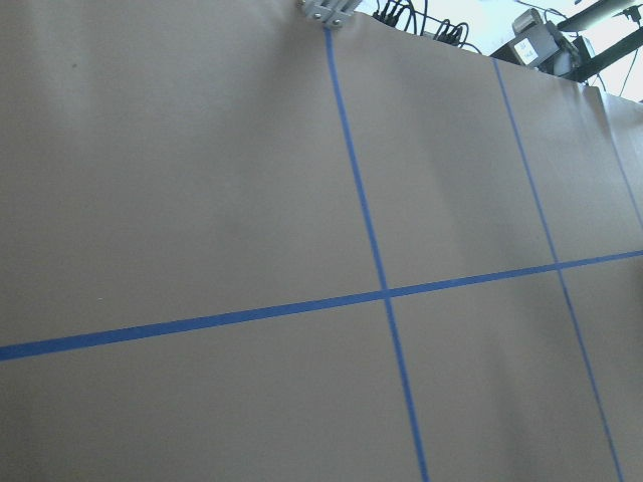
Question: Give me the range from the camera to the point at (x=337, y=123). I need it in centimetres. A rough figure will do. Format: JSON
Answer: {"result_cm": 59}

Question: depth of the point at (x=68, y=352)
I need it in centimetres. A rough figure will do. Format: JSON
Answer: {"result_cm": 35}

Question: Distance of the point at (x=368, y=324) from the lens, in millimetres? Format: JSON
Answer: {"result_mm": 523}

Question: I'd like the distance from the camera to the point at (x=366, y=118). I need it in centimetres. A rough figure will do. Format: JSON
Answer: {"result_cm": 62}

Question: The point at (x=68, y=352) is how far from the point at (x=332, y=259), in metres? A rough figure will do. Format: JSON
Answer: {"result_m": 0.27}

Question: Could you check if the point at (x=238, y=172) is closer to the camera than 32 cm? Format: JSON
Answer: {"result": false}

